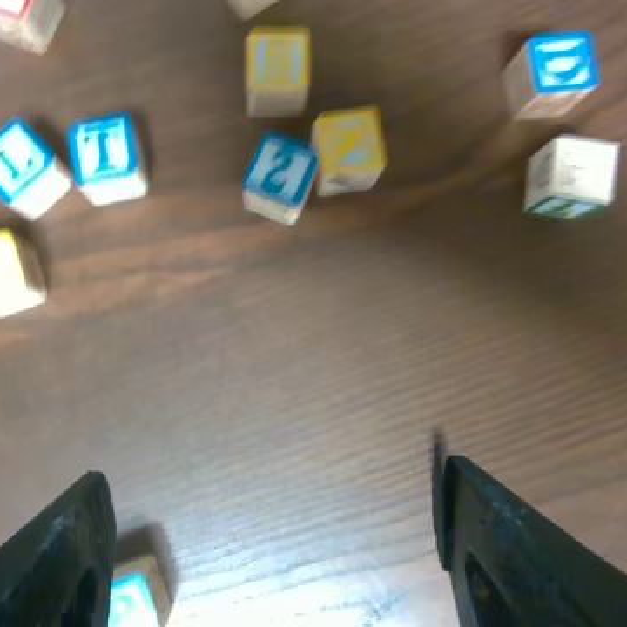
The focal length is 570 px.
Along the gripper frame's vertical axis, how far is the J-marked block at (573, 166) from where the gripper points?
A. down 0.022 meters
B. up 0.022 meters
B.
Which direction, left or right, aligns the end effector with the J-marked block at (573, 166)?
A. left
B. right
B.
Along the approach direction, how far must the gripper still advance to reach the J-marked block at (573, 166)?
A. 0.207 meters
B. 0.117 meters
A.
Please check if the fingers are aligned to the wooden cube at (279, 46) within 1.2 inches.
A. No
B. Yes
A.
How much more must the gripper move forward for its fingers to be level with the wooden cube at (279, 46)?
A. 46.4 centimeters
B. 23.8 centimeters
B.
